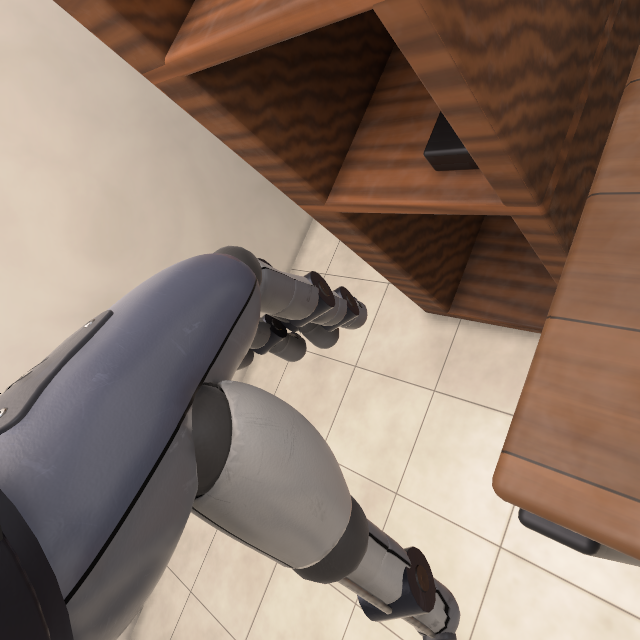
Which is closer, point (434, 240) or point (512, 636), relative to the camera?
point (512, 636)

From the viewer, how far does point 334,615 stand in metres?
1.33

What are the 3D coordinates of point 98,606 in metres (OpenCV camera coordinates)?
(-0.031, 0.040, 0.070)

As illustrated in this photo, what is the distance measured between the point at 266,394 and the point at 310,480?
2.0 cm

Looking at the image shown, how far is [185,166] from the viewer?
163.1 cm

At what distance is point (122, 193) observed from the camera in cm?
150.6

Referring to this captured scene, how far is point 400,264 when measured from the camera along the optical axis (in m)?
1.24

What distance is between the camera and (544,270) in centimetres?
129.6

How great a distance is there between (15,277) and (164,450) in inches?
59.02

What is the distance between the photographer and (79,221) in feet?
4.71

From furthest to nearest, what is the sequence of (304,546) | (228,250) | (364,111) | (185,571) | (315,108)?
1. (185,571)
2. (364,111)
3. (315,108)
4. (228,250)
5. (304,546)

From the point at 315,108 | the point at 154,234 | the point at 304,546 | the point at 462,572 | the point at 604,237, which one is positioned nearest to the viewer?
the point at 304,546

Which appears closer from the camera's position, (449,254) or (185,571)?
(449,254)

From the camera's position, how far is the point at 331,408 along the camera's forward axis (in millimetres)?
1611

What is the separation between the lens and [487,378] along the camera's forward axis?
4.337 feet

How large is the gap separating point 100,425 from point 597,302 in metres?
0.45

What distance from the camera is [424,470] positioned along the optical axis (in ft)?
4.37

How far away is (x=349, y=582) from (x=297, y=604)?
1.49m

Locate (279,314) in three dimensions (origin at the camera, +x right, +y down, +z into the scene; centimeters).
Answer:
(-1.4, -0.2, 16.7)

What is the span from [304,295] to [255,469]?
81 millimetres

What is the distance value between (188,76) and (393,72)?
0.47m

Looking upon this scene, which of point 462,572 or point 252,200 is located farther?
point 252,200

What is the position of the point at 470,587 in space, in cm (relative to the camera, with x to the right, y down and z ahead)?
(34.8, 61.8, 115.3)
